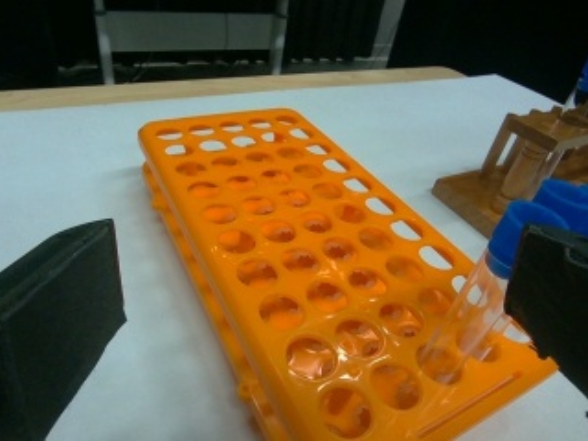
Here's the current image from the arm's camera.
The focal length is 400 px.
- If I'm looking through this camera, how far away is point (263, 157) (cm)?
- Its depth is about 26.0 cm.
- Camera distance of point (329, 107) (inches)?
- Roughly 18.0 in.
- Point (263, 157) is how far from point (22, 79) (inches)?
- Just about 66.9 in.
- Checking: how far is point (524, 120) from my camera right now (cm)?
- Its depth is about 27.3 cm.
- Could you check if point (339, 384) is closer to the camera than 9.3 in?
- Yep
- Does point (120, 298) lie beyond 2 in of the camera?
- Yep
